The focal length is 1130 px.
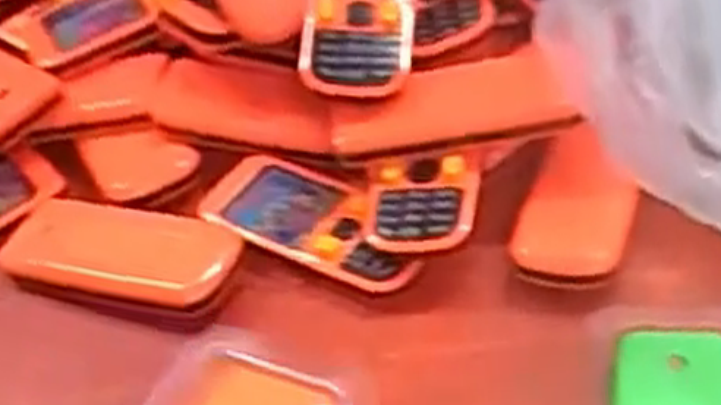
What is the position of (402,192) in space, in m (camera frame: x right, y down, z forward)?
(0.017, -0.004, 0.456)

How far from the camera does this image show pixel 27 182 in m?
0.518

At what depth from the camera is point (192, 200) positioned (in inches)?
19.32

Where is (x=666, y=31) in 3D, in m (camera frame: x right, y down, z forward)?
(0.117, -0.066, 0.426)

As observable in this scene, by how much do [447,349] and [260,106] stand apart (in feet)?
0.489

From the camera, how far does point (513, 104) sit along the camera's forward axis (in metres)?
0.450

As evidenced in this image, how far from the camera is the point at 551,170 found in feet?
1.456

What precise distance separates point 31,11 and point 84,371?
0.649ft

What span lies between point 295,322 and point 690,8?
0.198m

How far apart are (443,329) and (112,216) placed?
151mm

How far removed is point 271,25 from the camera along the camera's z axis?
1.598 ft

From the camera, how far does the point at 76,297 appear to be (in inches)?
18.84

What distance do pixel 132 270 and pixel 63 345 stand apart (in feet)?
0.134

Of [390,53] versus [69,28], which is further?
[69,28]

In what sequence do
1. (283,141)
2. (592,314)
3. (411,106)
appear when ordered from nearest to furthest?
(592,314), (411,106), (283,141)

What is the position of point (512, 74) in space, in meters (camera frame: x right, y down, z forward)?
(0.062, -0.052, 0.460)

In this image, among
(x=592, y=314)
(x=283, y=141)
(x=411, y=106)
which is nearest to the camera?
(x=592, y=314)

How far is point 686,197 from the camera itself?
14.97 inches

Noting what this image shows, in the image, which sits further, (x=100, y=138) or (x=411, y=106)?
(x=100, y=138)

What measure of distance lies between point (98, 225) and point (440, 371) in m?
0.161

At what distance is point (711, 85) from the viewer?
1.342ft

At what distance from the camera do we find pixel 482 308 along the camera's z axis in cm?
43.8
